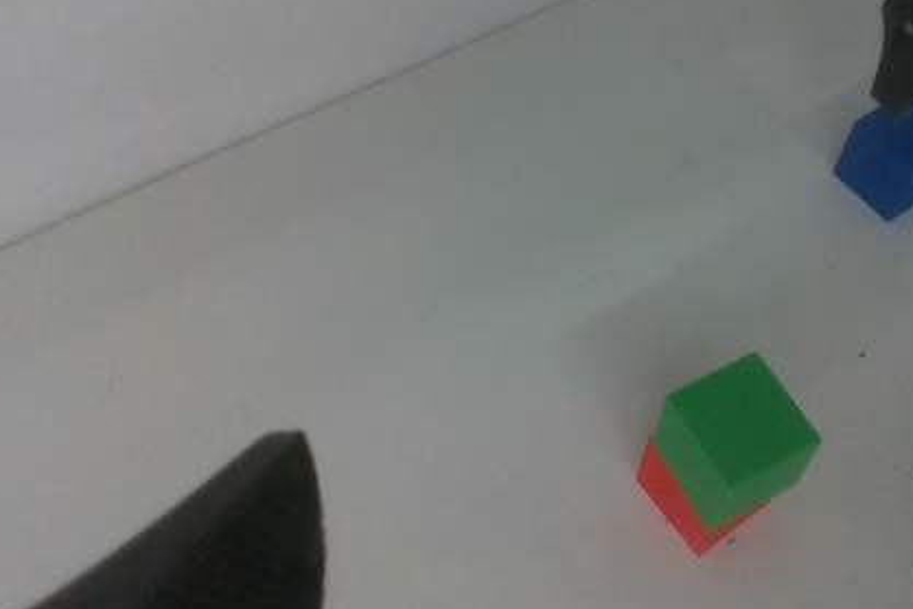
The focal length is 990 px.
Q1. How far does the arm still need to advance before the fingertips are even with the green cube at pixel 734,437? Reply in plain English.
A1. The green cube at pixel 734,437 is 26.2 cm ahead.

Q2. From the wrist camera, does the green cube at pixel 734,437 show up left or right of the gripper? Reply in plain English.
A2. I'm going with right.

